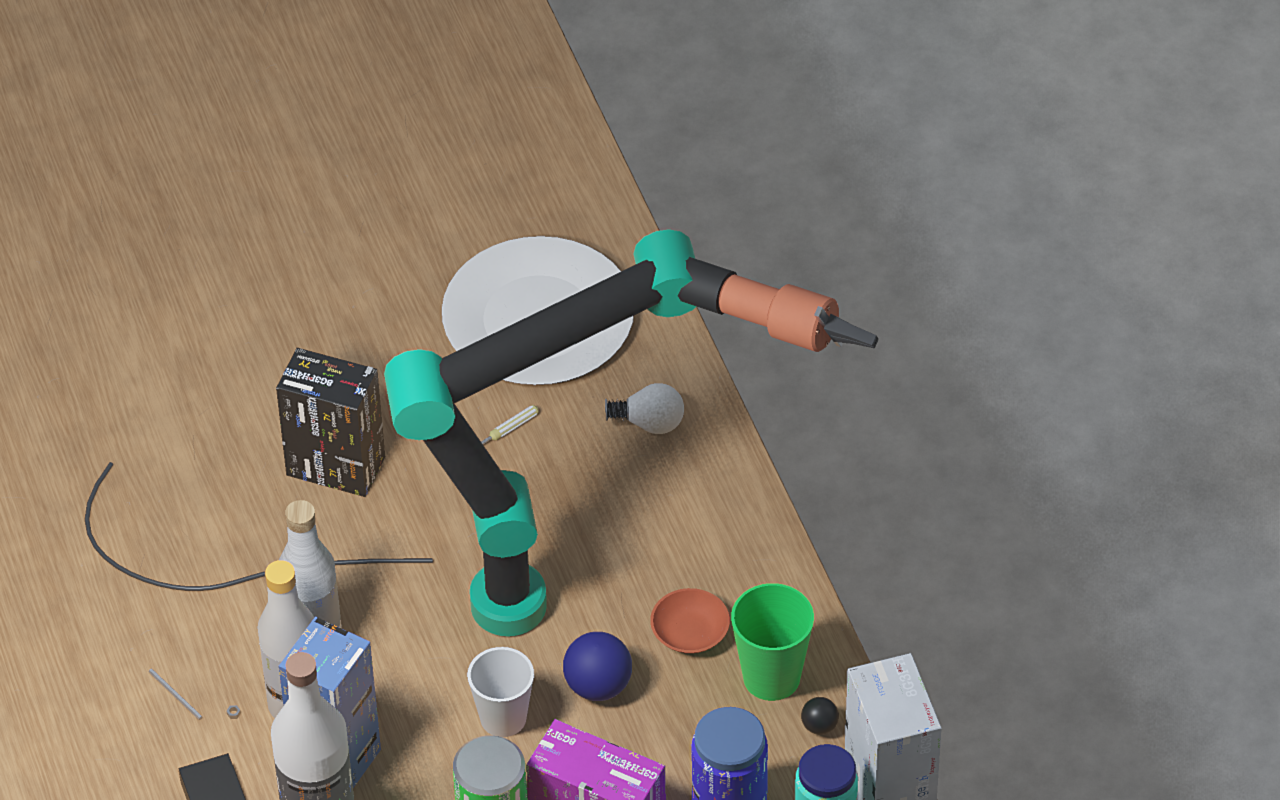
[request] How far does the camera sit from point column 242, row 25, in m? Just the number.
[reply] 5.58
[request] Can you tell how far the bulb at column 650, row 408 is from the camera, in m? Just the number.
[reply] 5.14
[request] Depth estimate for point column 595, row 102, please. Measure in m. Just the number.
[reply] 5.49
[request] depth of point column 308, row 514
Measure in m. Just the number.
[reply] 4.83
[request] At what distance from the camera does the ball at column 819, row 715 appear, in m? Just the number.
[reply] 4.90
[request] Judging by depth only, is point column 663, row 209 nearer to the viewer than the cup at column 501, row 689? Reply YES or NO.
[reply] NO
